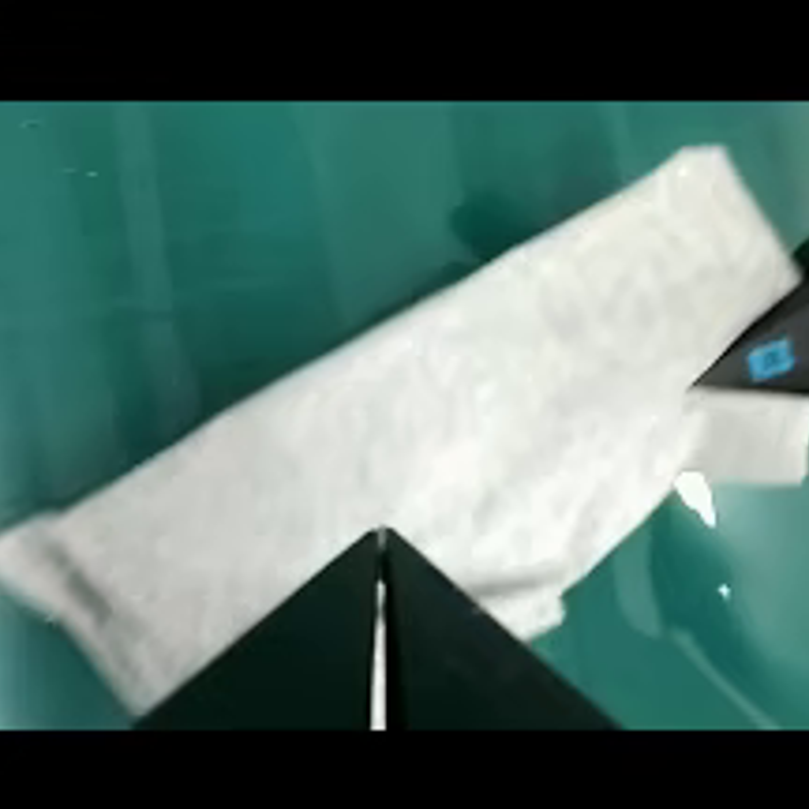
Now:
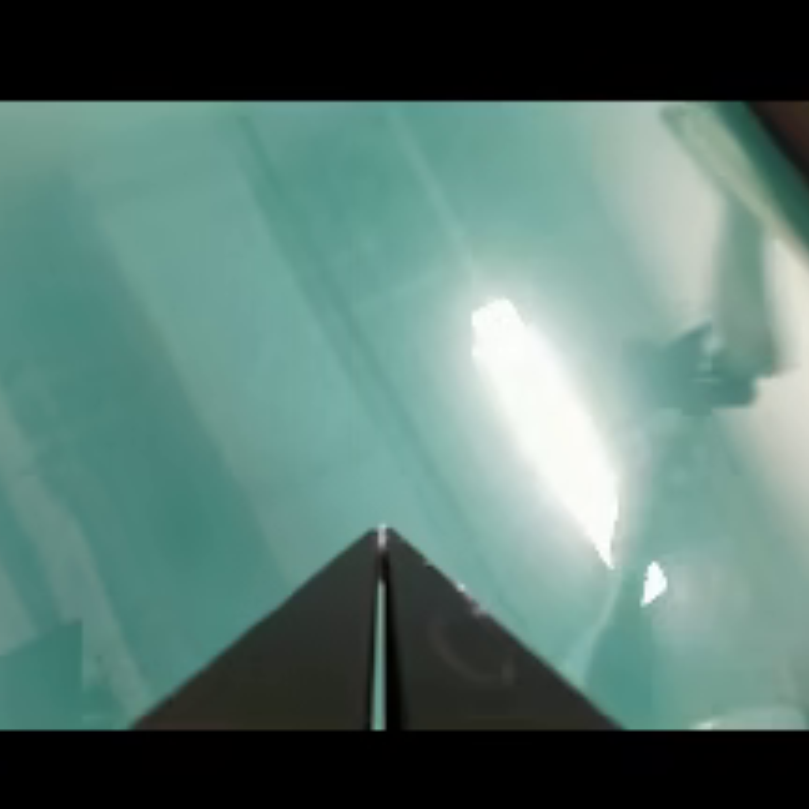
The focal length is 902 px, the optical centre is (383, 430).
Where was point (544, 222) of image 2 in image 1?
out of view
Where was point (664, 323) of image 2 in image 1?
out of view
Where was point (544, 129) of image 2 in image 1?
out of view
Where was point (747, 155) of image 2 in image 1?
out of view
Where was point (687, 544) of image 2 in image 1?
out of view
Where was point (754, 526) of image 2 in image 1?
out of view
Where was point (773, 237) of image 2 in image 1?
out of view
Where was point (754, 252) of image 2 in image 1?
out of view
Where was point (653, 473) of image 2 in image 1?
out of view
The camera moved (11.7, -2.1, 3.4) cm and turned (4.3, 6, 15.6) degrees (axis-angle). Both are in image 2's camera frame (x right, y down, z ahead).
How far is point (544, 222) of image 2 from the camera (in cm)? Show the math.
Match in image 1: out of view, so can't triangulate
Depth ≈ 58.6 cm
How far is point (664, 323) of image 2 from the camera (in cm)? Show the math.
Match in image 1: out of view, so can't triangulate
Depth ≈ 60.8 cm
